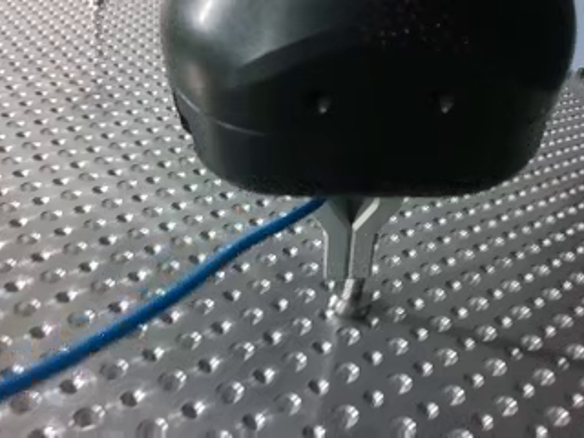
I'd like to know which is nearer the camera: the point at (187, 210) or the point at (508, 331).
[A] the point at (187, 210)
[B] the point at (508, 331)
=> [B] the point at (508, 331)
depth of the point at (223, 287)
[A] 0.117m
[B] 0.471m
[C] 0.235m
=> [C] 0.235m
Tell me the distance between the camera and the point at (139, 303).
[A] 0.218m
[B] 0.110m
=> [A] 0.218m
